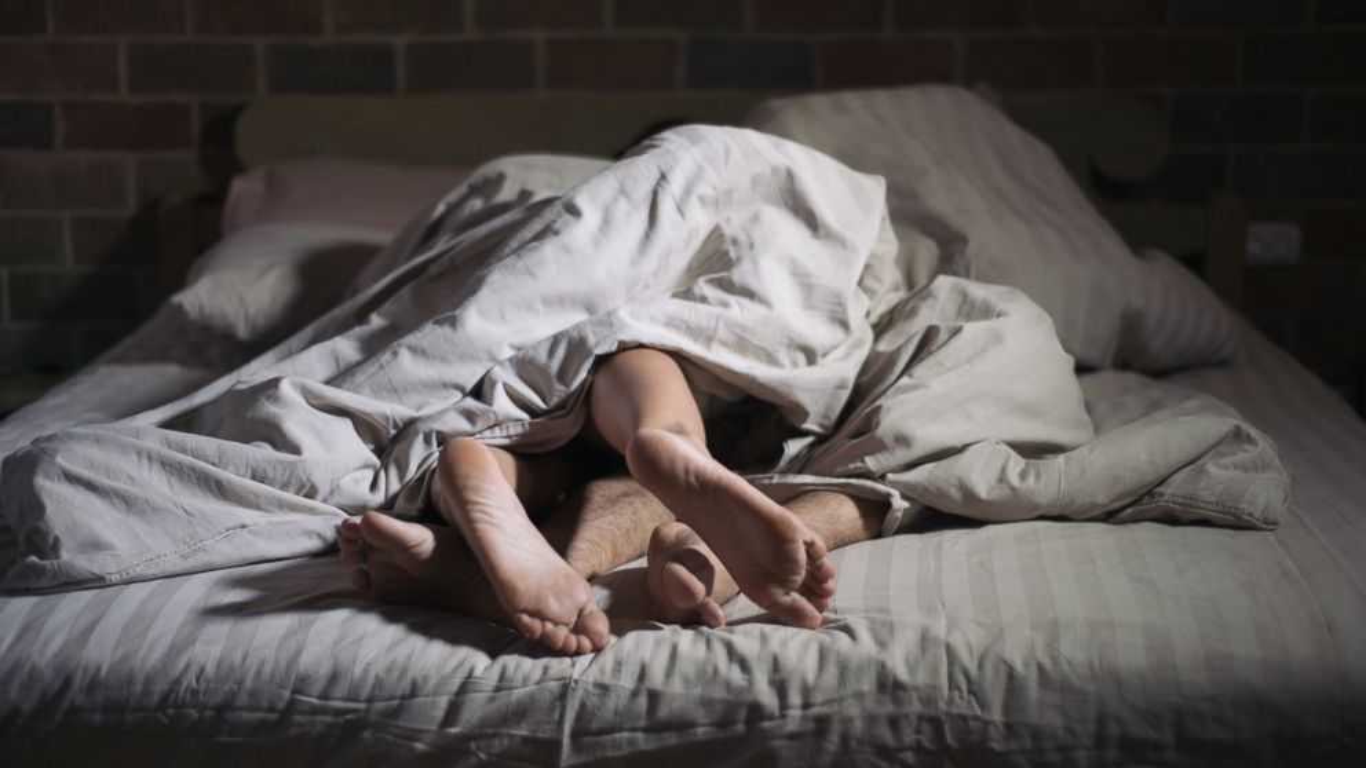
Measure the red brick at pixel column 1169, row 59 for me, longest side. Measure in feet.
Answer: 0.7 feet
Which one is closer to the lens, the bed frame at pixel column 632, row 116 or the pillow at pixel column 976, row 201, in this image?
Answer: the pillow
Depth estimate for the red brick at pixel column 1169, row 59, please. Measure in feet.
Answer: 11.3 feet
